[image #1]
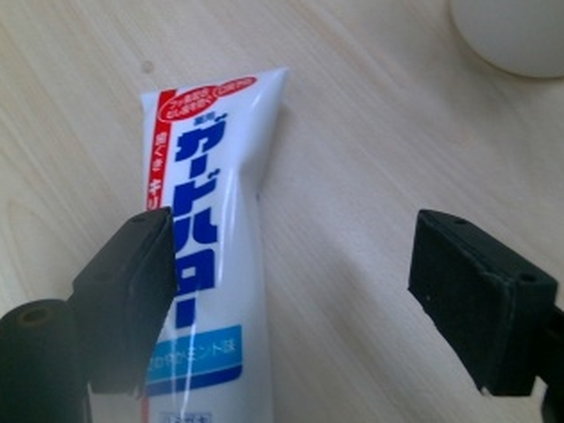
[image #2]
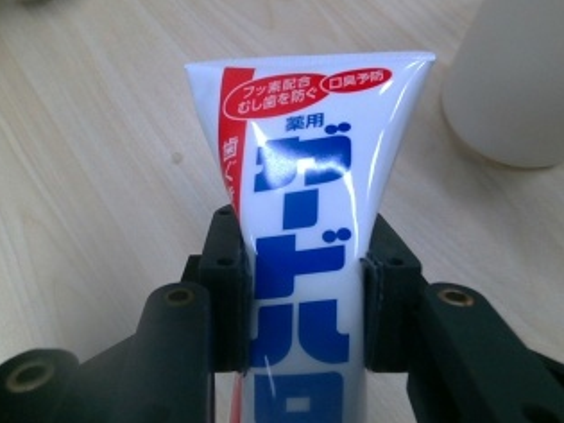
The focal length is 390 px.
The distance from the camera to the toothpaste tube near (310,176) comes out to 8.2 centimetres.
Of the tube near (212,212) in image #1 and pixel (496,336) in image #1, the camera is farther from the tube near (212,212) in image #1.
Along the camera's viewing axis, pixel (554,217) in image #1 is 15.4 centimetres out.
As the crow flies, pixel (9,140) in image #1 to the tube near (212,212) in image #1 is 11.0 centimetres.
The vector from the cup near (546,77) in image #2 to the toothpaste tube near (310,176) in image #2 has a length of 10.1 centimetres.
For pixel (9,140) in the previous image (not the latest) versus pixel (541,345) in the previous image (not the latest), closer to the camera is pixel (541,345) in the previous image (not the latest).
